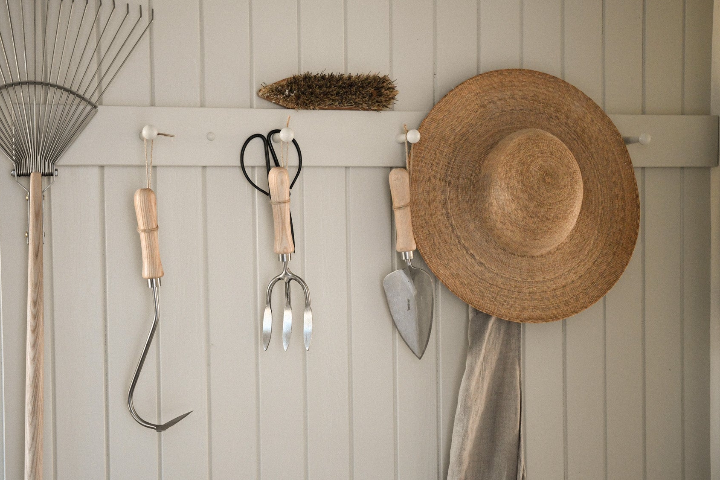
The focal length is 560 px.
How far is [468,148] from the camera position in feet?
4.12

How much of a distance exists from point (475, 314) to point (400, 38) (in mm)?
653

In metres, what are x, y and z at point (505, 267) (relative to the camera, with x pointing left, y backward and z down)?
(-0.32, -1.26, 0.06)

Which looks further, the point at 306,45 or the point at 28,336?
the point at 306,45

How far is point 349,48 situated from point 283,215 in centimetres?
42

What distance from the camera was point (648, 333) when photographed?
140cm

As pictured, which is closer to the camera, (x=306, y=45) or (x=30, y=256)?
(x=30, y=256)

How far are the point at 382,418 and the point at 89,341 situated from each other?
66 centimetres

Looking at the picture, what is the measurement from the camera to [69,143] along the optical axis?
3.66 feet

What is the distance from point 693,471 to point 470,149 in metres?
0.99

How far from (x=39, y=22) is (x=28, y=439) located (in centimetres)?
82

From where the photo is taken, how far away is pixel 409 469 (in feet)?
4.18

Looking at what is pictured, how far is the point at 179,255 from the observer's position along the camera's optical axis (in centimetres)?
118

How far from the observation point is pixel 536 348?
1.35 m

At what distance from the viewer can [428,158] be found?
1.24 m

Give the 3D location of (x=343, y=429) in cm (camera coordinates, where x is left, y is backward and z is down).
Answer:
(4, -125, 43)

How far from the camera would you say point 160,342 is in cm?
117

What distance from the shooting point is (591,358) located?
4.50 ft

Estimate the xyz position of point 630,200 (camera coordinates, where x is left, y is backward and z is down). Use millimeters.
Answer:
(-630, -1324, -91)

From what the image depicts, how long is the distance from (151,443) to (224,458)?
0.16m

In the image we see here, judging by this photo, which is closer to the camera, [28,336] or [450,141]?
[28,336]
